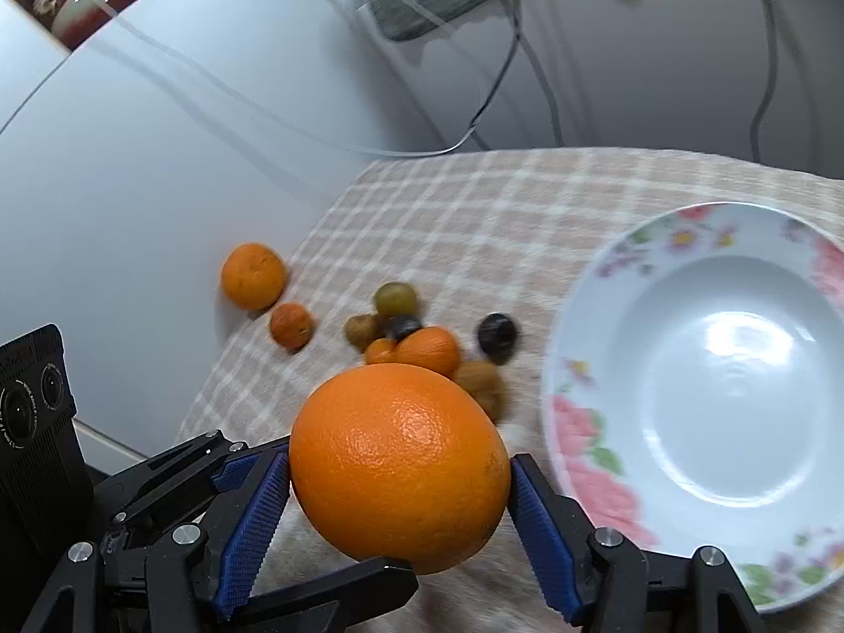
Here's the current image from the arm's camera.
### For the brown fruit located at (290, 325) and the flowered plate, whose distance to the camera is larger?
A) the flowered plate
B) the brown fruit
B

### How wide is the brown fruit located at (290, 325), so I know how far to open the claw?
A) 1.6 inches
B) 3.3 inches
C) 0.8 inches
A

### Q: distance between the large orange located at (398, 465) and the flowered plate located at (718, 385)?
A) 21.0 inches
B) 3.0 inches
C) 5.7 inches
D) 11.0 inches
C

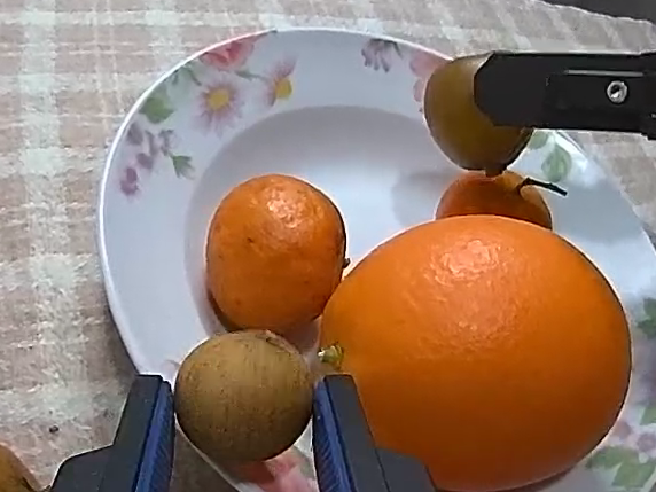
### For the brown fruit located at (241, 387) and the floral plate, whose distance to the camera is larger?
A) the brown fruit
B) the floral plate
B

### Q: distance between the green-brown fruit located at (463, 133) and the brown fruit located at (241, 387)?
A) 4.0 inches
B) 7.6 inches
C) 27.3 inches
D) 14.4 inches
A

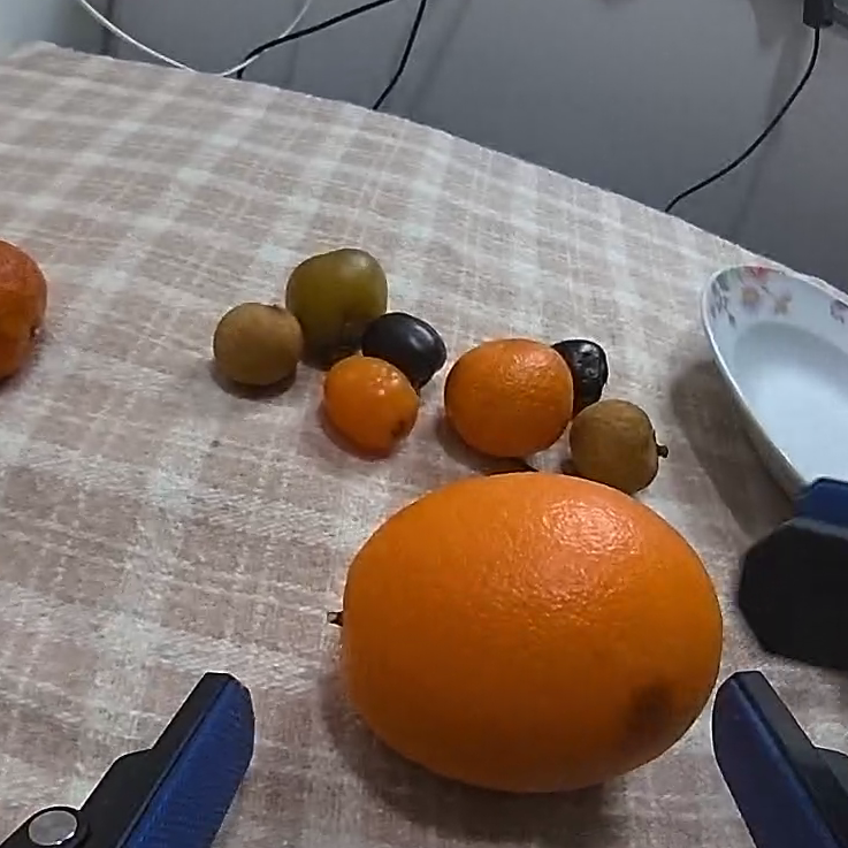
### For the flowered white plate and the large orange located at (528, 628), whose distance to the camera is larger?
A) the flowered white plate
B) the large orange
A

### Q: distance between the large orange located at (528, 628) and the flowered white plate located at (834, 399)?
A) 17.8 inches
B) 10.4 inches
B

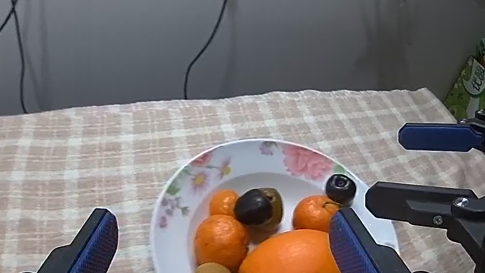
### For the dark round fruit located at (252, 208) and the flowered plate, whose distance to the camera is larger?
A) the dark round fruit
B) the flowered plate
B

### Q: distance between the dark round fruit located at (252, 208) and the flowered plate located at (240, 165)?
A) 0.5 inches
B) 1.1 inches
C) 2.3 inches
C

